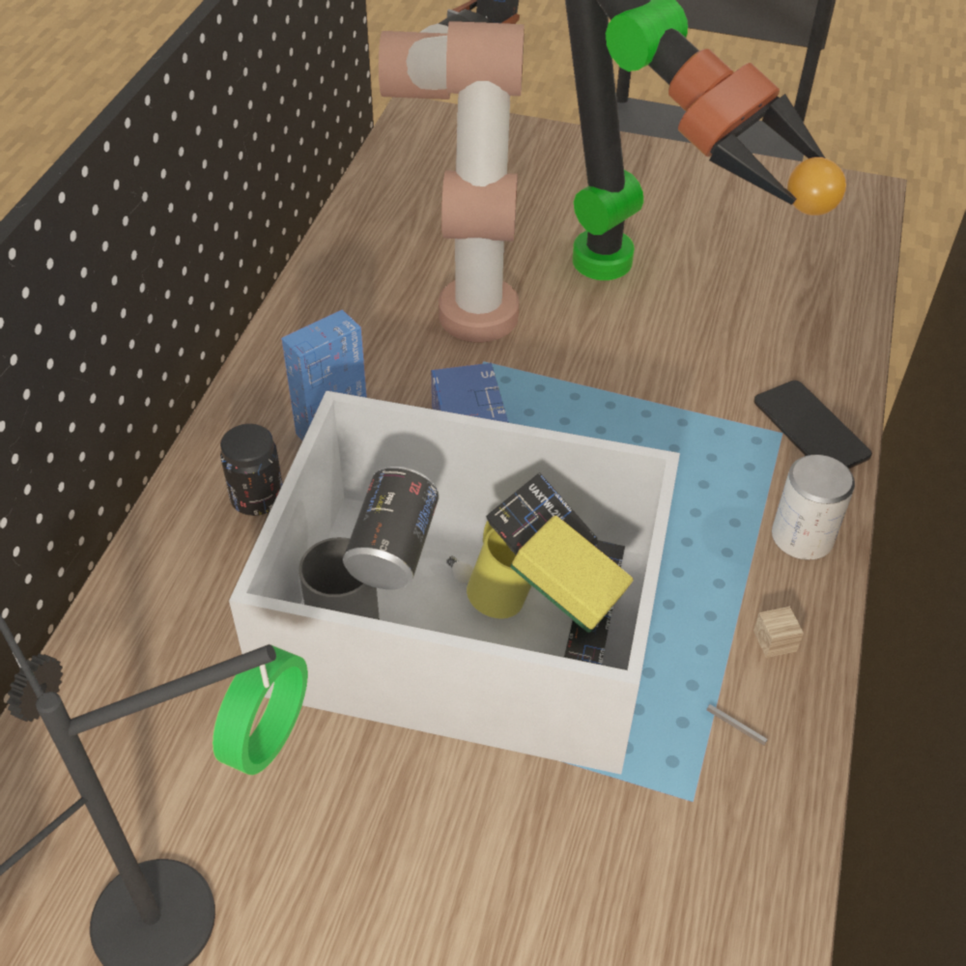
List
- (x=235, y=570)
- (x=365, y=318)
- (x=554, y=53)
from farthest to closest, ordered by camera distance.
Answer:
(x=554, y=53) → (x=365, y=318) → (x=235, y=570)

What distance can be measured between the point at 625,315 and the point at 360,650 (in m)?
0.743

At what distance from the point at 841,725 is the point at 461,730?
404 mm

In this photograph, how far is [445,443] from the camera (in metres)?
1.370

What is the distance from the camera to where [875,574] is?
2.061 metres

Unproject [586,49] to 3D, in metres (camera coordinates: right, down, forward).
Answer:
(0.134, -0.558, 1.566)

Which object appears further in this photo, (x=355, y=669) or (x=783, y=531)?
(x=783, y=531)

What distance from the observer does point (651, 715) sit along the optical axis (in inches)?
50.86

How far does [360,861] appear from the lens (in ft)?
3.874

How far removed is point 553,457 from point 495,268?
1.251ft

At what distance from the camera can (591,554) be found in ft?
4.077

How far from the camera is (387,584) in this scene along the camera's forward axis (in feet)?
4.090

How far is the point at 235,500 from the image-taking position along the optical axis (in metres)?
1.452

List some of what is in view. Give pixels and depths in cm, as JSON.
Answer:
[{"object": "phone", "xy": [810, 424], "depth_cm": 157.2}, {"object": "jar", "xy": [250, 468], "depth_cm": 140.5}]

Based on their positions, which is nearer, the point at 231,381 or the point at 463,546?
the point at 463,546

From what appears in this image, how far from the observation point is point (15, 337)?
1.241m

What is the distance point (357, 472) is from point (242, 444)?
0.138m

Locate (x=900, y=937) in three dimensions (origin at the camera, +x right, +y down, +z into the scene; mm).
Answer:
(456, 496, 1325)
